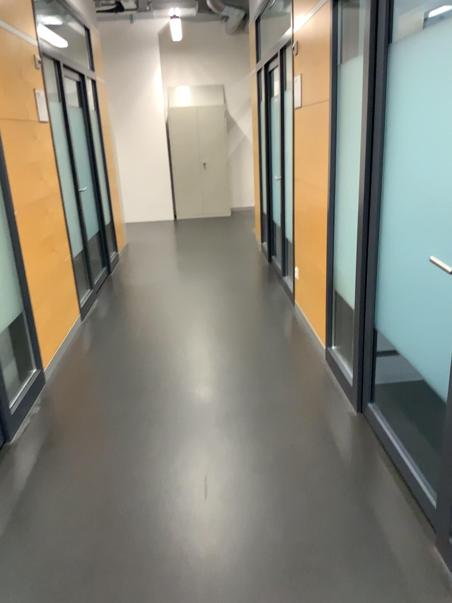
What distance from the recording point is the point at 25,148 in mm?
2990

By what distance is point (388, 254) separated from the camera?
2.15m

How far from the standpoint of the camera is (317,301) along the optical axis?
353cm

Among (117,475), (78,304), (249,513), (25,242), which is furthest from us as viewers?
(78,304)

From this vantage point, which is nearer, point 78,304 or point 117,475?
point 117,475

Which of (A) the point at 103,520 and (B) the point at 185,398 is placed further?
(B) the point at 185,398

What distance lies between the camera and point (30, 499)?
2.13 m

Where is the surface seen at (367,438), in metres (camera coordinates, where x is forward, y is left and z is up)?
(2.42, -0.69, -0.69)

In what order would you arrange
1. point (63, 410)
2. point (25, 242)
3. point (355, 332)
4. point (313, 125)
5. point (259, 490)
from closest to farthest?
point (259, 490)
point (355, 332)
point (63, 410)
point (25, 242)
point (313, 125)

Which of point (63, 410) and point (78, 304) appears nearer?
point (63, 410)

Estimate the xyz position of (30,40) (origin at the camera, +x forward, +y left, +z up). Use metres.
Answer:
(3.17, 1.24, 1.62)

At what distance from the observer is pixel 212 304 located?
4.47 m

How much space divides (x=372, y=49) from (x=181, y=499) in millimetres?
2040

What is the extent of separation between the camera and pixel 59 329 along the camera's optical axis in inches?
138

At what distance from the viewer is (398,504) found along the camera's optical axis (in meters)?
1.97

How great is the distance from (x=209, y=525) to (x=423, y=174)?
1528 mm

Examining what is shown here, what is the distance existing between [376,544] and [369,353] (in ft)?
2.93

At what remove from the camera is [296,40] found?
3.13 meters

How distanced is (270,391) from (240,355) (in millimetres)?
535

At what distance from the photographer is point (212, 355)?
11.2 ft

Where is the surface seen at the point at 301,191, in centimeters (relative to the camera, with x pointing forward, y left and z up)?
(364, -56, 76)

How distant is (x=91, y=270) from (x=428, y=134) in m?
3.68

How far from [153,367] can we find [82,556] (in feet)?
5.07
